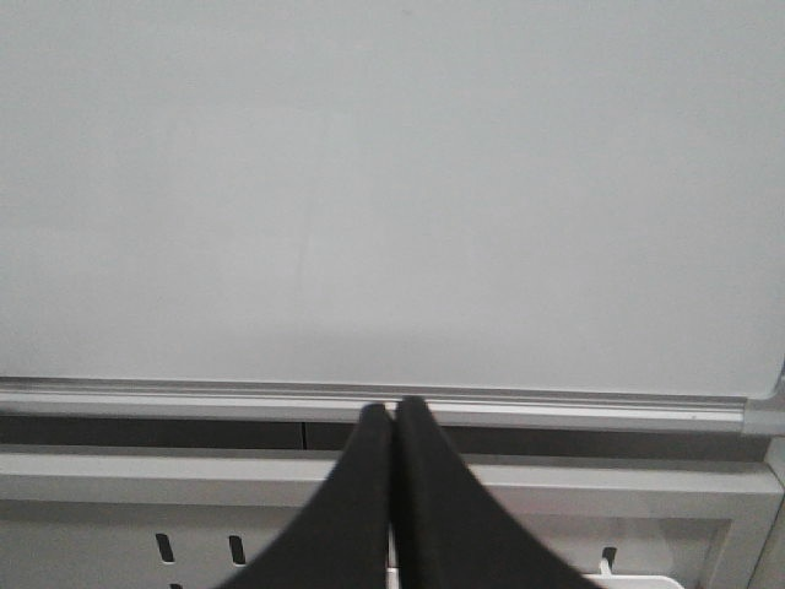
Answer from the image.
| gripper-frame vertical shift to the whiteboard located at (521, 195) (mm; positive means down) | -22 |
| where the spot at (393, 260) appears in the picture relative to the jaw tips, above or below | above |
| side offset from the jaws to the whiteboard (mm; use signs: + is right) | 48 |
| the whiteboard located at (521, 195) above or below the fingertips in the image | above |
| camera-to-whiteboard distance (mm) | 226 |
